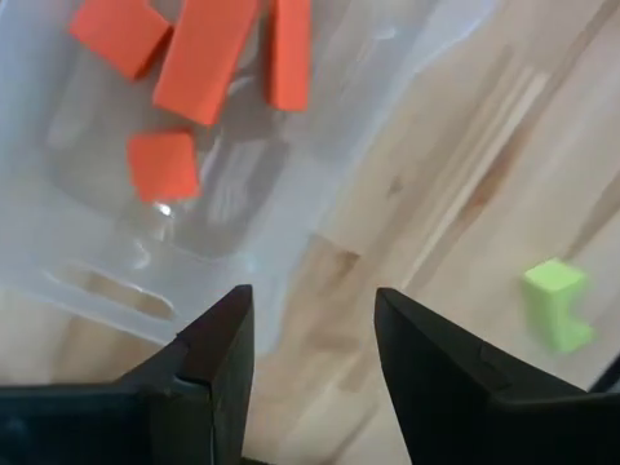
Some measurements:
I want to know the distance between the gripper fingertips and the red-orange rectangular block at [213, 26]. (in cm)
13.4
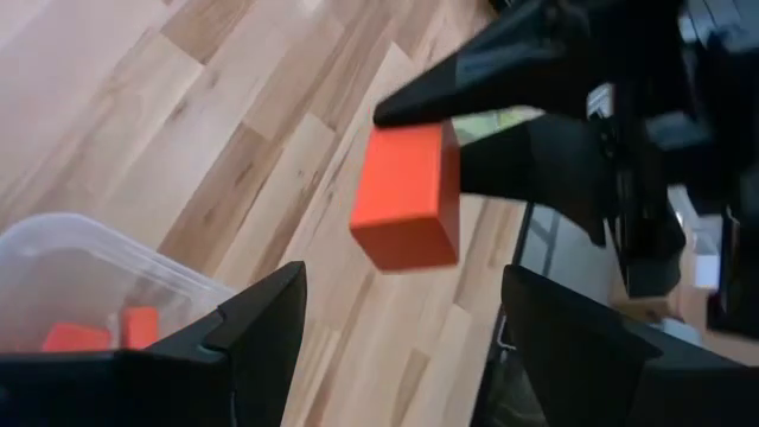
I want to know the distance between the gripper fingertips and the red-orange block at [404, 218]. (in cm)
2.1
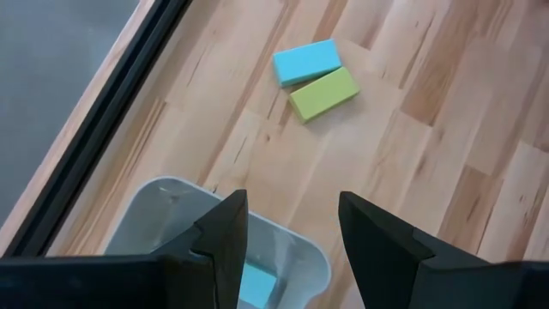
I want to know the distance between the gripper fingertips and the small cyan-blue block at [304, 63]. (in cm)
18.9
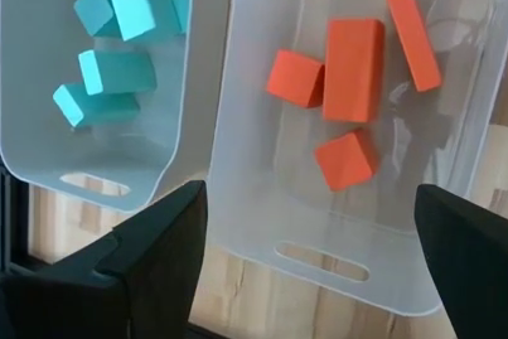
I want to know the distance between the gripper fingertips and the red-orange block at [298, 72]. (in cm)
15.9
